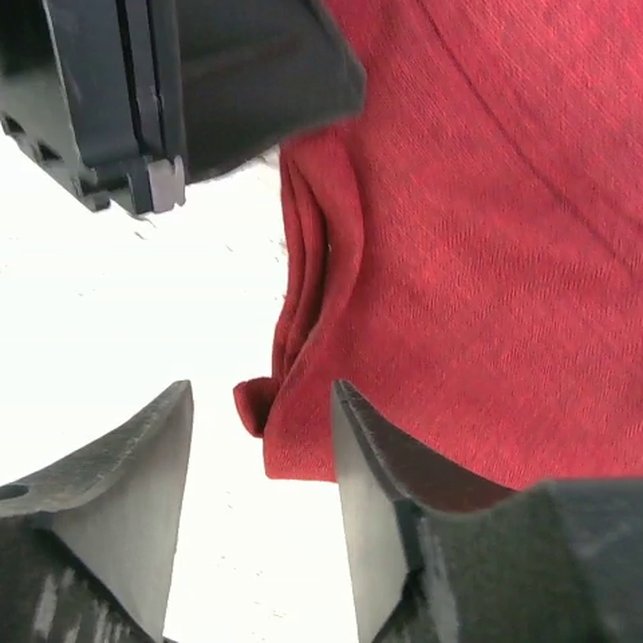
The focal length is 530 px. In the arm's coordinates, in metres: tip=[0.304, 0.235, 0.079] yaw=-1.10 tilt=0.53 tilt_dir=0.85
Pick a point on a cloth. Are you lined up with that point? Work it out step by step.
Cloth: at (497, 233)
Where the gripper would land: (295, 323)
Gap right in the image ≈ 0.069 m
Gap up in the image ≈ 0.034 m
Image right, in the arm's axes = (cos(yaw), sin(yaw)) = (cos(-1.10), sin(-1.10)) = (0.454, -0.891)
Image up, in the arm's axes = (-sin(yaw), cos(yaw)) = (0.891, 0.454)
Move = gap right * image right + gap up * image up = 0.069 * (0.454, -0.891) + 0.034 * (0.891, 0.454) = (0.062, -0.046) m
Goal = tip + move = (0.304, 0.235) + (0.062, -0.046) = (0.366, 0.189) m
Length of the move = sqrt(0.062^2 + (-0.046)^2) = 0.077 m
Lined up (within 0.02 m)? 0.077 >= 0.02, so no
